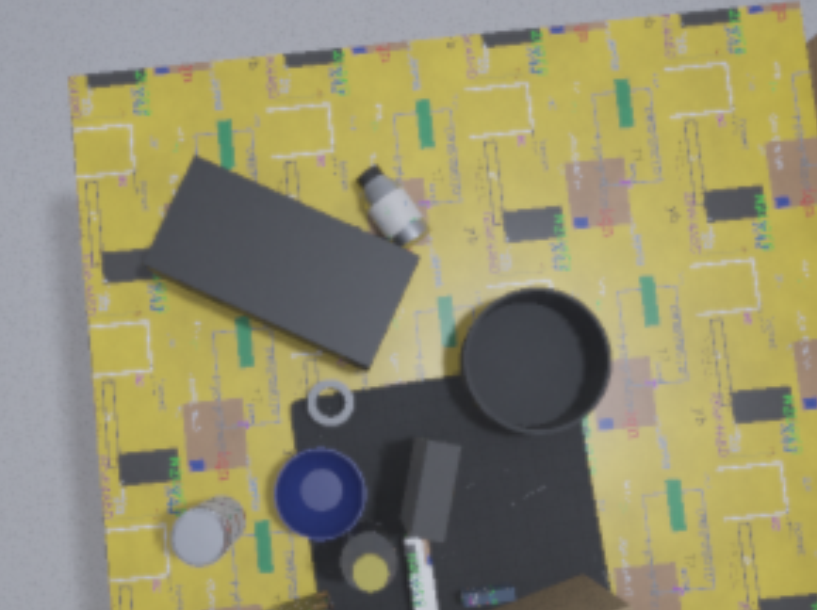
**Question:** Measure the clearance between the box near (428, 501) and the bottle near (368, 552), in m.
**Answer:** 0.02 m

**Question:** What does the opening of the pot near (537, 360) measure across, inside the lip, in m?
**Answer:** 0.14 m

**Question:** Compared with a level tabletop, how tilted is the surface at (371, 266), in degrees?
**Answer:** 0 degrees

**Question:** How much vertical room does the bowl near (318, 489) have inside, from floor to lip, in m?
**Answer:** 0.05 m

